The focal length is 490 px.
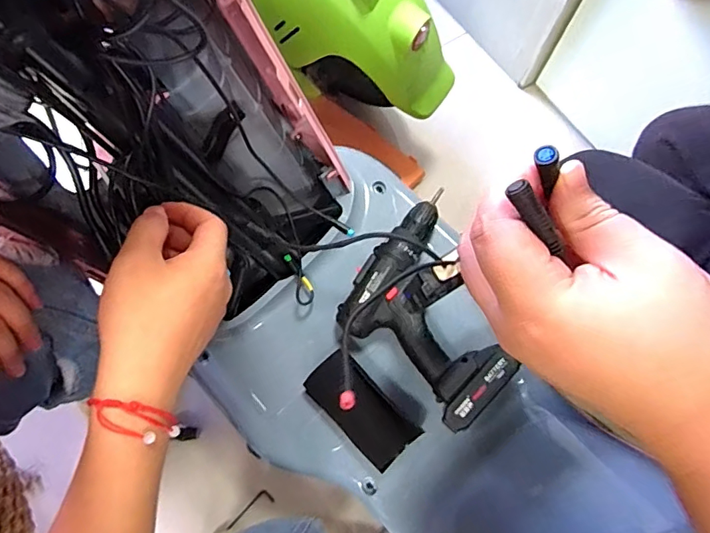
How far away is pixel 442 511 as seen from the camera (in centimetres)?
52.6

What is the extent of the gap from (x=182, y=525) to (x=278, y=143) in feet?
1.943

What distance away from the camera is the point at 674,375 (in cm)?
16.9

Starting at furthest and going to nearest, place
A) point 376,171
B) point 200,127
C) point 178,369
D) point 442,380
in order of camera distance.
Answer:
point 376,171
point 442,380
point 200,127
point 178,369

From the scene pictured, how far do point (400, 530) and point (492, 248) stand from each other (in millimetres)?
484

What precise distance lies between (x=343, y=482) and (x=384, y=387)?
0.417ft

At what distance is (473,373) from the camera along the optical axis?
52.1cm

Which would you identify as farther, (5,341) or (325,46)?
(325,46)

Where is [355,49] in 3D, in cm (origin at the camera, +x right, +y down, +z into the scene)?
(0.1, -30.4, 68.8)

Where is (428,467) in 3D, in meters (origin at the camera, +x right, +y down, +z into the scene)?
(0.082, 0.225, 0.550)

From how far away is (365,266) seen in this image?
0.583m

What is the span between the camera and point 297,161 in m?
0.609

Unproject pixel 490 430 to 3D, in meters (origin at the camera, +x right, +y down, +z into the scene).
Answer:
(0.149, 0.181, 0.540)

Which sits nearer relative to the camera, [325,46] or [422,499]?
[422,499]

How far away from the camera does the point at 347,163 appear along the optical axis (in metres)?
0.656

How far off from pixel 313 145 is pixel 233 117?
7.10 inches

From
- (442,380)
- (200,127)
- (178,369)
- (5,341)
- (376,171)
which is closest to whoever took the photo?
(178,369)

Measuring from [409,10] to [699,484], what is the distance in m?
0.637

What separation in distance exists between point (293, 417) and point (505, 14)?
0.847m

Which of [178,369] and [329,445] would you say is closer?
[178,369]

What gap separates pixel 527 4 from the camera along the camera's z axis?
0.903m

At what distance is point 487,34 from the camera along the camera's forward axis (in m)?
1.008

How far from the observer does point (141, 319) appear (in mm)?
271
